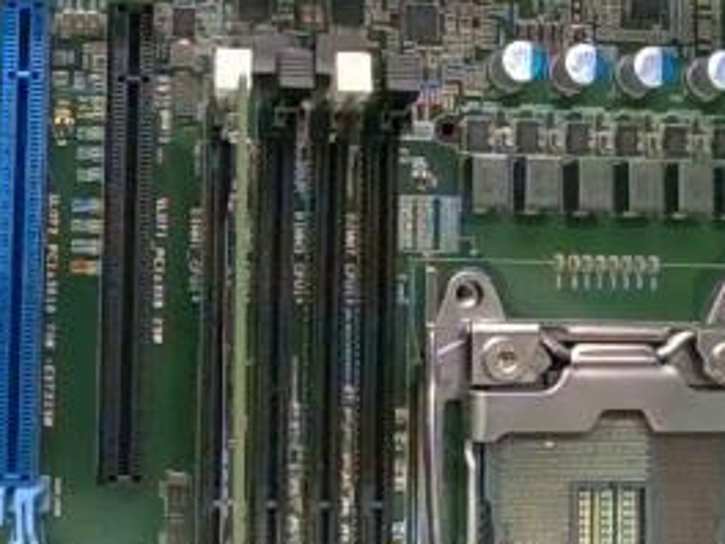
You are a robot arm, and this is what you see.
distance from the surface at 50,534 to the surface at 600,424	109 mm
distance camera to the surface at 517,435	218 mm
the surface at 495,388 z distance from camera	217 mm
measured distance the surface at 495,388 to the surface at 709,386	44 mm
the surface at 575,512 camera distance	222 mm
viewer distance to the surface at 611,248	227 mm
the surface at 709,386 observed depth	227 mm
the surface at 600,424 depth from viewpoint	222 mm
